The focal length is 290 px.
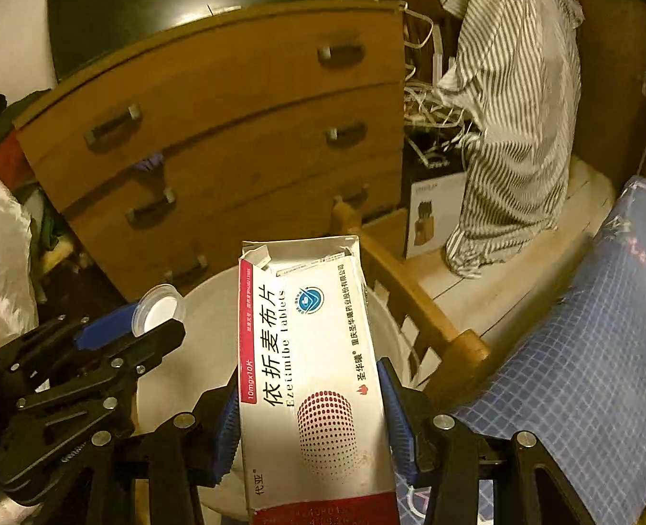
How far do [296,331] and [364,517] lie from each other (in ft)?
0.242

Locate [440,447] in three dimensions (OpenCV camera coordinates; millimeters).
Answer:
(33, 49, 64)

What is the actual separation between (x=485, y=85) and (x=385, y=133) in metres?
0.502

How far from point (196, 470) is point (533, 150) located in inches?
48.51

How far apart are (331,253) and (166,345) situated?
9.8cm

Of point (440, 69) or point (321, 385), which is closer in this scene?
point (321, 385)

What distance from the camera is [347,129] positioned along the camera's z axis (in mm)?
592

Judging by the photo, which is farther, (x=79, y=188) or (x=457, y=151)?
(x=457, y=151)

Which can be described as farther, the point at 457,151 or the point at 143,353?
the point at 457,151

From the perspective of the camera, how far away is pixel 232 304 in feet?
1.022

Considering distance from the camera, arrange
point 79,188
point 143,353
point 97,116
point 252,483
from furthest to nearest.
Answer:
point 79,188 → point 97,116 → point 143,353 → point 252,483

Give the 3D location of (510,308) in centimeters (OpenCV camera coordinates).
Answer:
(61.6, 13.5, 81.6)

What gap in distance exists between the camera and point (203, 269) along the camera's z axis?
2.044 ft

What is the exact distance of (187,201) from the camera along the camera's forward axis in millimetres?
512

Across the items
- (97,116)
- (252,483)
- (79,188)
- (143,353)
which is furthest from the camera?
(79,188)

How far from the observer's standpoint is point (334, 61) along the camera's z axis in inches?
18.65

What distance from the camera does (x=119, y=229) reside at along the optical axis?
46.4 cm

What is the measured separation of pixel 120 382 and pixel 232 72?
0.485m

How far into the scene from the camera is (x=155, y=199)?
18.65 inches

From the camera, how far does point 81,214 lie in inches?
15.78

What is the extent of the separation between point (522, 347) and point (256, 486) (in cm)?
29.7

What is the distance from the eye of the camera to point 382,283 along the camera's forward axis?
0.314 meters

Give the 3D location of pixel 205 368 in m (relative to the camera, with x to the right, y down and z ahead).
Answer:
(-0.136, 0.121, 0.305)
